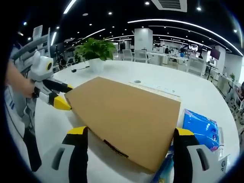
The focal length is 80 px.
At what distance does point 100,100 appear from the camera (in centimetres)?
16.4

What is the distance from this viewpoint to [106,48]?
599 millimetres

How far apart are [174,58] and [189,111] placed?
9.718 feet

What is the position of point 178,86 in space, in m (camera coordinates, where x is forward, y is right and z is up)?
(0.426, 0.315, 0.041)

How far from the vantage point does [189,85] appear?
0.444 metres

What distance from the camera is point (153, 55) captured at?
2.672 meters

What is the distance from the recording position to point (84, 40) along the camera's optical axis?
4858 mm

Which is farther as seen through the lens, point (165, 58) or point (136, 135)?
point (165, 58)

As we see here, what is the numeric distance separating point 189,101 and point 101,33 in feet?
22.875

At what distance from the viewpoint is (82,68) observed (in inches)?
35.94

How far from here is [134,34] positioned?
14.741 feet

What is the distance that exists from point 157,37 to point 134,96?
698.3 centimetres

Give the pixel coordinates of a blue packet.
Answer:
[201, 127]

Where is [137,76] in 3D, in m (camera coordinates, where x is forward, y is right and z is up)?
(0.549, 0.063, 0.111)

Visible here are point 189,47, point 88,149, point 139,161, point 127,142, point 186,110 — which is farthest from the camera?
point 189,47

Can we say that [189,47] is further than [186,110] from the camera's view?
Yes

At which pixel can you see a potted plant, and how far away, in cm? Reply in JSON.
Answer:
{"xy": [95, 51], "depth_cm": 55.7}

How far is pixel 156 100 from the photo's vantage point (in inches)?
6.15

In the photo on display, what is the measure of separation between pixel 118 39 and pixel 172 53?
4.324 metres
